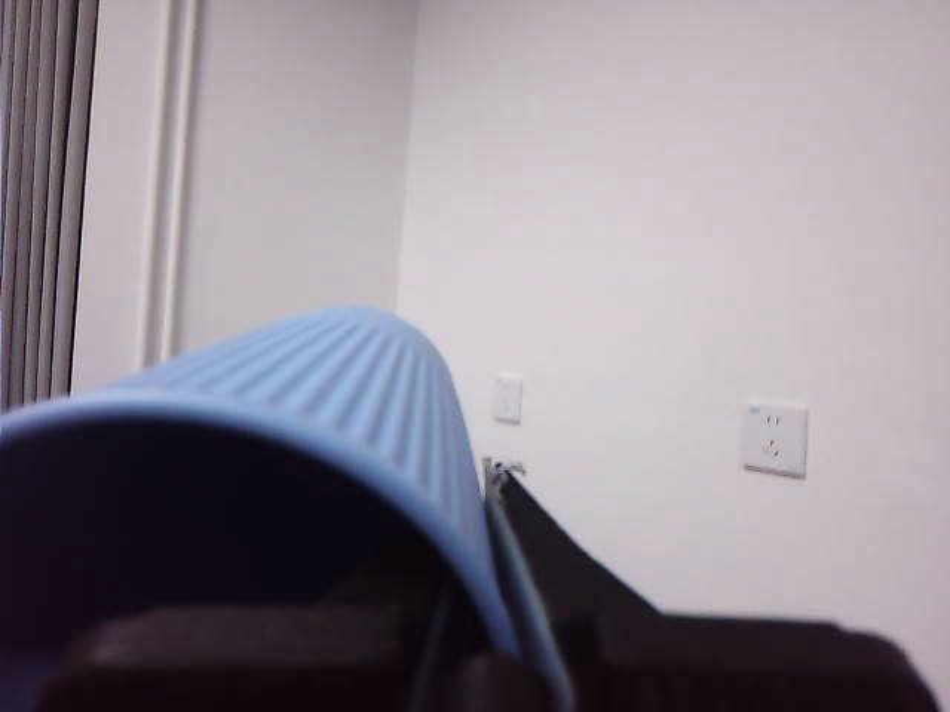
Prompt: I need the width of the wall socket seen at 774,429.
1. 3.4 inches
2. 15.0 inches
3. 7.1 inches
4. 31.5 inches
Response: 1

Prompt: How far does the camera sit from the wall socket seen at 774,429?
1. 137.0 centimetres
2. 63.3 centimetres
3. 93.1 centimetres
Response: 3

